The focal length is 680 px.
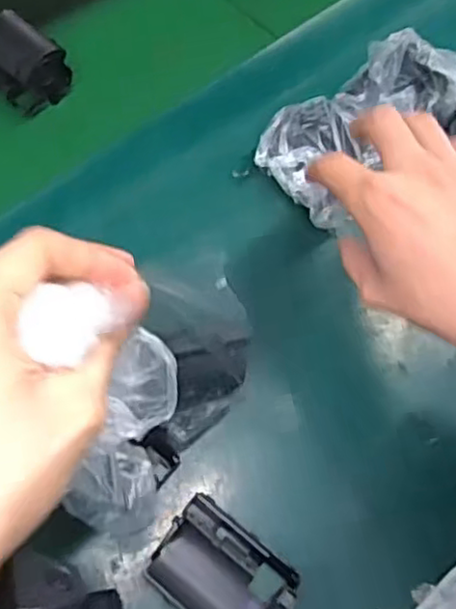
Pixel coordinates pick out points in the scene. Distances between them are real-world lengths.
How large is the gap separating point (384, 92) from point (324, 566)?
0.304m

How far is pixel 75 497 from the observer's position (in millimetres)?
299

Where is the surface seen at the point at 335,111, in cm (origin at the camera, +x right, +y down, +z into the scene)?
(7.5, -13.7, 47.2)

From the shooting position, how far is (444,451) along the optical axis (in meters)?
0.424

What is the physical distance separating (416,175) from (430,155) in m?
0.021

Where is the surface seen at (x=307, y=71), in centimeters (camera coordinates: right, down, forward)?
(6.1, -18.2, 51.6)

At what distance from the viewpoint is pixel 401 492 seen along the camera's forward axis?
416 mm

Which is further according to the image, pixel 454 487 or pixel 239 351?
pixel 454 487

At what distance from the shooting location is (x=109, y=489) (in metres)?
0.291

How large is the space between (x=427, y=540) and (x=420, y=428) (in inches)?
2.52

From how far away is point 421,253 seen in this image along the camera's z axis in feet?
1.047

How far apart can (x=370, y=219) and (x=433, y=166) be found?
41 millimetres

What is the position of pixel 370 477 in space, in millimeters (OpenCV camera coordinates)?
(84, 101, 420)

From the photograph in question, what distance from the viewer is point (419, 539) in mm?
406

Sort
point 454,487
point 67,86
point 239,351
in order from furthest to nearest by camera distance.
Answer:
point 67,86, point 454,487, point 239,351

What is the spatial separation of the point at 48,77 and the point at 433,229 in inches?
12.10

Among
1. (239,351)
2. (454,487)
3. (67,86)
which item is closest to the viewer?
(239,351)

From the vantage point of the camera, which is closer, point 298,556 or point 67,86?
point 298,556

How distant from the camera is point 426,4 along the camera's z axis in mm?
568

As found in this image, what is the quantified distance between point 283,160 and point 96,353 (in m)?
0.261

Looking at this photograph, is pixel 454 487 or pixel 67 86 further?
pixel 67 86

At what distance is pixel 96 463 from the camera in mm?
289

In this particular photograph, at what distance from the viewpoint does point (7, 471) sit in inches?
8.53
